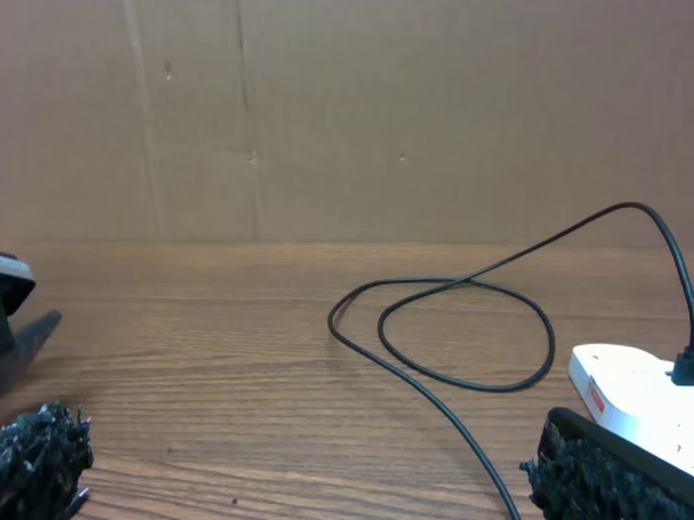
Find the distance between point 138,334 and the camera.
about 0.446 metres
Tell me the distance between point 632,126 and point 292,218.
about 0.413 metres
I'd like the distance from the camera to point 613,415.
about 0.289 metres
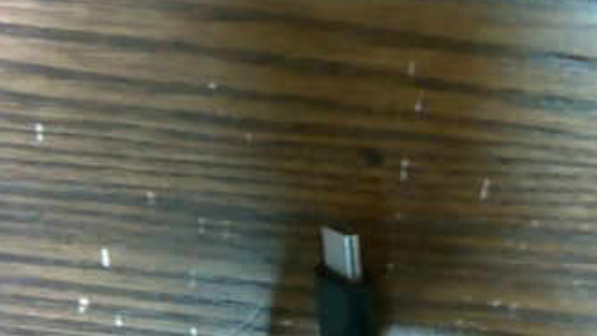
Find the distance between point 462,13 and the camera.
about 0.082 metres
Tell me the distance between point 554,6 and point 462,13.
about 0.013 metres
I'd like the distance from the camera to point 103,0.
about 0.092 metres
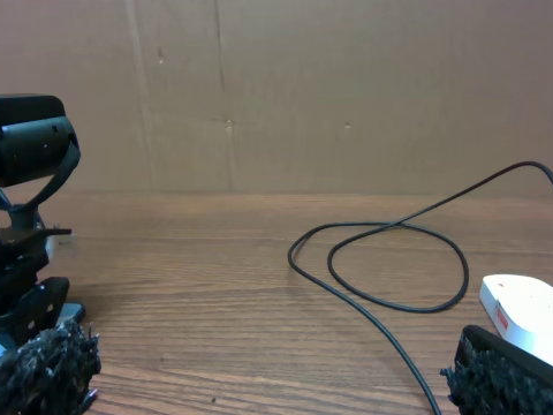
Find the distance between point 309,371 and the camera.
about 0.307 metres
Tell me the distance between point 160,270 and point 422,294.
about 0.297 metres
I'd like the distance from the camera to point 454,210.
about 0.543 metres
